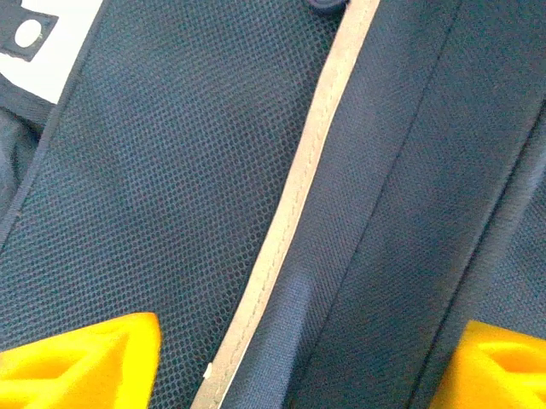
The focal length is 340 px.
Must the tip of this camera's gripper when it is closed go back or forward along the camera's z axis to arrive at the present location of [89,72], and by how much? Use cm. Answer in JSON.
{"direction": "forward", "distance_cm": 4.9}

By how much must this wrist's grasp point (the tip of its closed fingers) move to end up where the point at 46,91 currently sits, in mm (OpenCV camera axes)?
(-102, -85, 51)

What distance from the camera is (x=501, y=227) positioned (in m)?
0.062

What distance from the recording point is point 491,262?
0.203 ft

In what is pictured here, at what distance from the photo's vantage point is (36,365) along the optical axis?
0.068 meters

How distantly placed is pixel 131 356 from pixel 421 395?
0.214ft

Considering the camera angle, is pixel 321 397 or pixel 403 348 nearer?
pixel 403 348

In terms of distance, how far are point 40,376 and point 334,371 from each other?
69 mm

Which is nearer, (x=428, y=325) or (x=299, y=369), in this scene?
(x=428, y=325)

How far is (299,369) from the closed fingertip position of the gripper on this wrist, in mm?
16

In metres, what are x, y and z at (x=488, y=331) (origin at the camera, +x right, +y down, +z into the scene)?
(0.047, 0.029, 0.074)

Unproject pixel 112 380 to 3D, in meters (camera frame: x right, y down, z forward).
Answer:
(-0.035, 0.037, 0.070)

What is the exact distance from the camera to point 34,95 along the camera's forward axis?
0.146 metres

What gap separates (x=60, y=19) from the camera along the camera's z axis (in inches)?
5.95

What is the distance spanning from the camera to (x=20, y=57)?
0.503 ft

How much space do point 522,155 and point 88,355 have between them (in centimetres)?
9.4

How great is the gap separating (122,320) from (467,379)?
0.259 ft

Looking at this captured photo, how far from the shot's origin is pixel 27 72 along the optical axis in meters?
0.150

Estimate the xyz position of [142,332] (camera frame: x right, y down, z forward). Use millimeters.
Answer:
(-34, 32, 83)

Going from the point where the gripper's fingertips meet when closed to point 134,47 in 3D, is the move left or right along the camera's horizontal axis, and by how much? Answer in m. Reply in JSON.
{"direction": "left", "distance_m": 0.061}

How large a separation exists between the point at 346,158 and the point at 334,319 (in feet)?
0.153

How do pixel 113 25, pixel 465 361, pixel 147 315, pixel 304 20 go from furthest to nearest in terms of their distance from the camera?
pixel 113 25 > pixel 304 20 > pixel 147 315 > pixel 465 361

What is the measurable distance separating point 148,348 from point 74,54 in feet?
0.425

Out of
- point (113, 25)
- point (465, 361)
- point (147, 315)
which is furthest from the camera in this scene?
point (113, 25)

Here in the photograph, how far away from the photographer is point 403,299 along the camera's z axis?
0.253 feet

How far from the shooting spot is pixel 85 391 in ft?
0.200

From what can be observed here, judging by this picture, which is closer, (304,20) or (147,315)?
(147,315)
